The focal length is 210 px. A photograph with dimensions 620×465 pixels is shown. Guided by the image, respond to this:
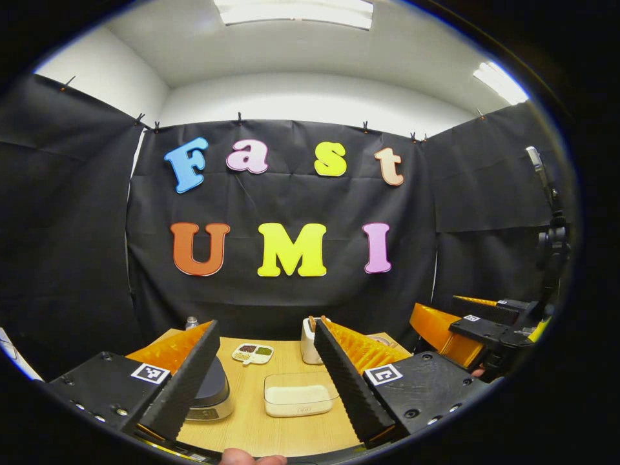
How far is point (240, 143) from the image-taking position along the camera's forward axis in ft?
3.193

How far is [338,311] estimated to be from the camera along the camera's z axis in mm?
969

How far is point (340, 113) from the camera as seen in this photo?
1.106 m

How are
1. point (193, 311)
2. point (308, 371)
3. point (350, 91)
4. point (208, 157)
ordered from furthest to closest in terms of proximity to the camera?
point (350, 91) → point (208, 157) → point (193, 311) → point (308, 371)

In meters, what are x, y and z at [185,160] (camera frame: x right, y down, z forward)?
(-0.661, -0.454, 0.905)

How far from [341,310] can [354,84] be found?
1.755 metres

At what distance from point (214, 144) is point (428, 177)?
3.968 feet

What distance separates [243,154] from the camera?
38.22 inches

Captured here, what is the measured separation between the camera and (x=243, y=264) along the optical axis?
3.037 ft

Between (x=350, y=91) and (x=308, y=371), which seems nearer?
(x=308, y=371)

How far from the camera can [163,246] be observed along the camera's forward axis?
0.835 m

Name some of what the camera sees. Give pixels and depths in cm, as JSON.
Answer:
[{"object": "white boxy chopstick holder", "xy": [308, 341], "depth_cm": 61.8}]

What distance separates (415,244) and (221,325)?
41.96 inches

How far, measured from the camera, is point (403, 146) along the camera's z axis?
104.5 centimetres

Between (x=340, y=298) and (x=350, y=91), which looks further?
(x=350, y=91)

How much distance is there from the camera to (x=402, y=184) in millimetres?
1016

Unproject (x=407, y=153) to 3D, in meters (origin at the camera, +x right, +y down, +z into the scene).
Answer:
(0.593, -0.513, 1.031)

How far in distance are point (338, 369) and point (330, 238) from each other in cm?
92.5
